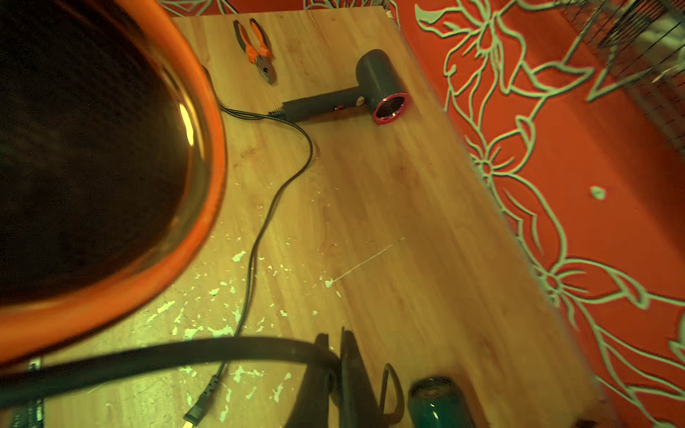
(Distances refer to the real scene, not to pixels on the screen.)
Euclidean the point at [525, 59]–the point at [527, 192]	21.4cm
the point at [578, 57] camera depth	33.9cm
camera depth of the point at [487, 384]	36.3cm
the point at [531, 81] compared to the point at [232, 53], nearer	the point at [531, 81]
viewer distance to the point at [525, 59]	39.8cm
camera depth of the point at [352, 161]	45.0cm
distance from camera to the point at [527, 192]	44.8cm
